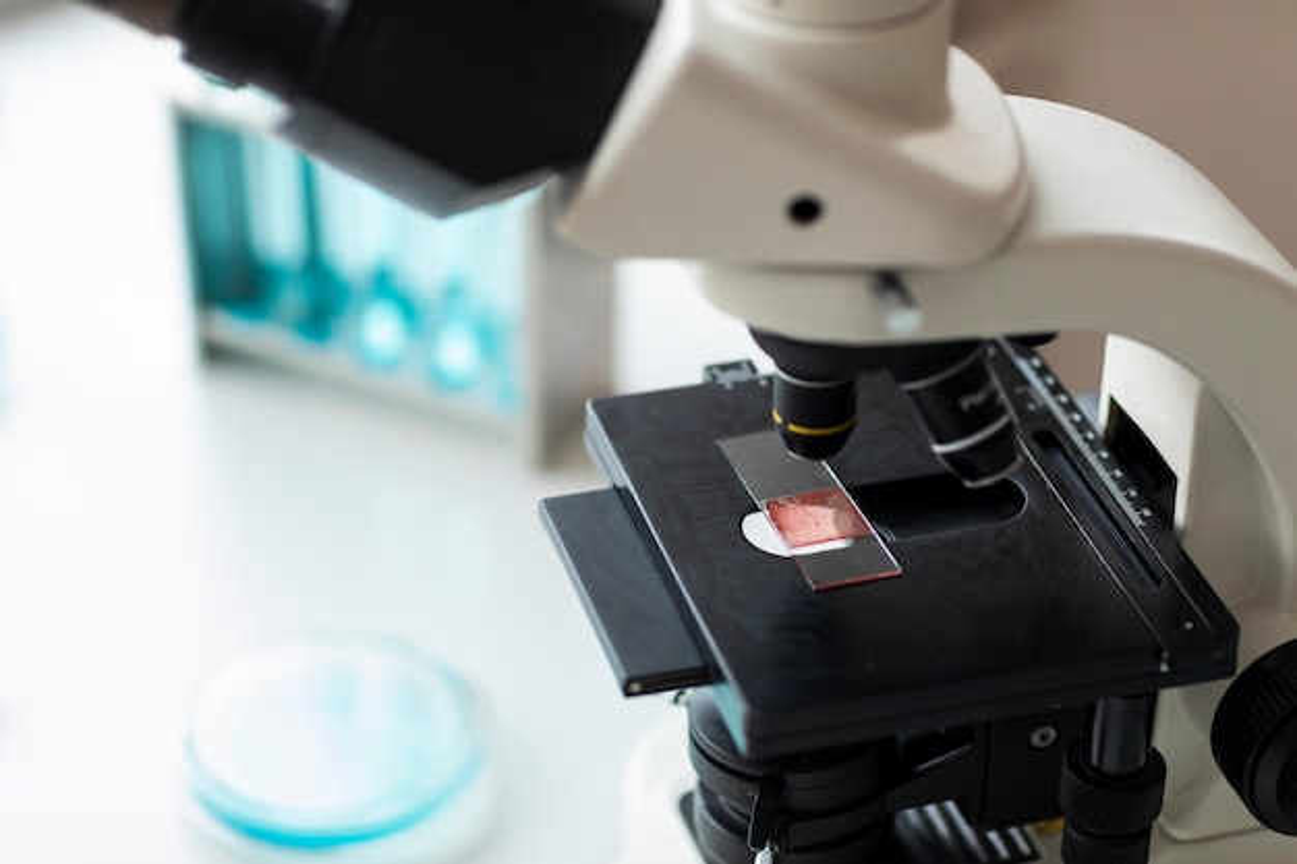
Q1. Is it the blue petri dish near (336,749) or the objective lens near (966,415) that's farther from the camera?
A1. the blue petri dish

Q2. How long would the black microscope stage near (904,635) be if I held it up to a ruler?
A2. 17.4 cm

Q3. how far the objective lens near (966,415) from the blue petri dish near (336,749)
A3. 37.7 cm

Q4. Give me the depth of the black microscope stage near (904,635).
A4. 85.2 cm

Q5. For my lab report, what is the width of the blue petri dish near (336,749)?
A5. 10.1 cm

